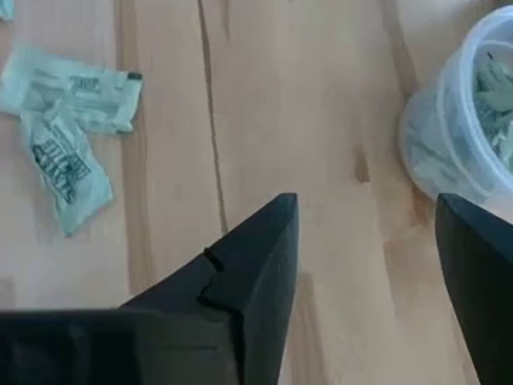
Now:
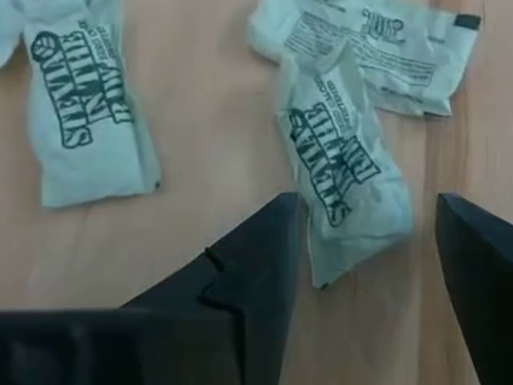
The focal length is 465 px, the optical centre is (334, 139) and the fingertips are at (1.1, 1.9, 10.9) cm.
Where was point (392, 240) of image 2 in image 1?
[102, 204]
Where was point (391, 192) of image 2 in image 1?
[98, 180]
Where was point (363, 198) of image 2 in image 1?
[83, 186]
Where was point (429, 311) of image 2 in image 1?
[129, 234]
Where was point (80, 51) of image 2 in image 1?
out of view
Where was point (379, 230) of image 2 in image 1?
[94, 201]
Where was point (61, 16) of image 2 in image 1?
out of view
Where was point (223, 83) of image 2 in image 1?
out of view
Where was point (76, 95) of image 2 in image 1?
out of view
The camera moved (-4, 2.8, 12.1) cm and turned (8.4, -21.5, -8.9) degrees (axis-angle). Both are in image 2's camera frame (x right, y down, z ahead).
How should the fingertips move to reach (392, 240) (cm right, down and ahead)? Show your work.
In image 1: (102, 204)
Lens distortion: small
With the camera's turn undone = (102, 204) rotated by (-8.4, 21.5, 8.9) degrees = (278, 244)
Parallax in x = 278 - 392 = -114 px
Pixels from centre = 278 - 334 = -56 px
Depth = (focal length * move right - pixels from centre * move ahead) / parallax = (465 * (-4) - (-56) * 12.1) / (-114) = (-1860 - (-677.6)) / (-114) = -1182.4 / (-114) = 10.4 cm
Right of the camera = (x - centre x) * depth / focal length = (392 - 334) * 10.4 / 465 = 1.3 cm
Down from the camera = (y - centre y) * depth / focal length = (240 - 139) * 10.4 / 465 = 2.3 cm
Offset = (right, down, depth) - fingertips = (1.3, 2.3, 10.4) - (1.1, 1.9, 10.9) = (0.2, 0.4, -0.5) cm
Is that point where the fingertips would close? yes
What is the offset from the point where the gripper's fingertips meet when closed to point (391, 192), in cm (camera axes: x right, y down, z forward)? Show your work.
In image 1: (98, 180)
Lens distortion: small
With the camera's turn undone = (98, 180) rotated by (-8.4, 21.5, 8.9) degrees = (279, 221)
Parallax in x = 279 - 391 = -112 px
Pixels from centre = 279 - 334 = -55 px
Depth = (focal length * move right - pixels from centre * move ahead) / parallax = (465 * (-4) - (-55) * 12.1) / (-112) = (-1860 - (-665.5)) / (-112) = -1194.5 / (-112) = 10.7 cm
Right of the camera = (x - centre x) * depth / focal length = (391 - 334) * 10.7 / 465 = 1.3 cm
Down from the camera = (y - centre y) * depth / focal length = (192 - 139) * 10.7 / 465 = 1.2 cm
Offset = (right, down, depth) - fingertips = (1.3, 1.2, 10.7) - (1.1, 1.9, 10.9) = (0.2, -0.7, -0.2) cm
Is that point where the fingertips would close? yes
